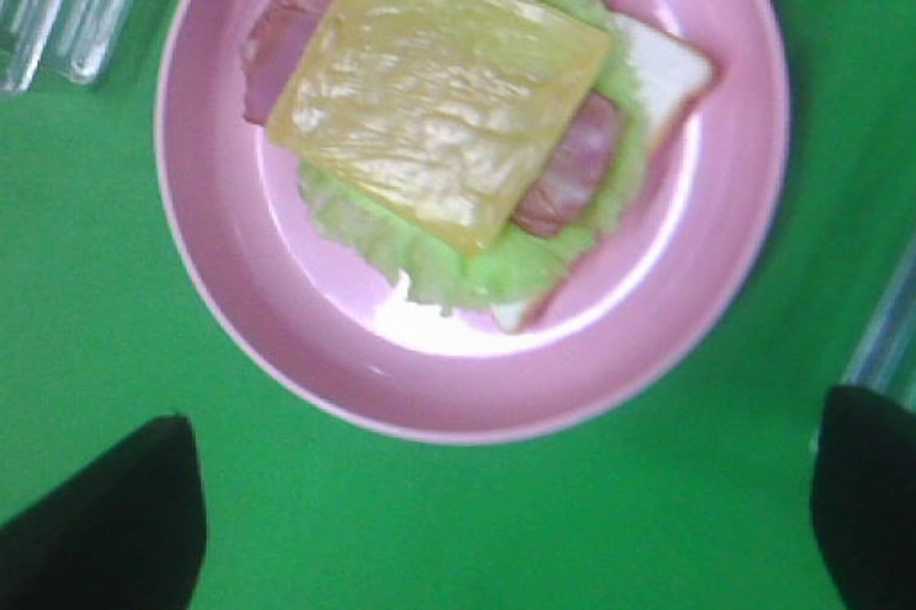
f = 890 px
The distance from the camera to the bread slice located at 674,72 is 10.7 inches.
The lettuce is located 6.5 inches from the end effector's fingertips.
The axial distance from the jaws to the sandwich located at 474,114 is 6.9 inches.
Lining the jaws up with the bread slice located at 674,72 requires a translation of 2.4 inches right and 0.8 inches up.
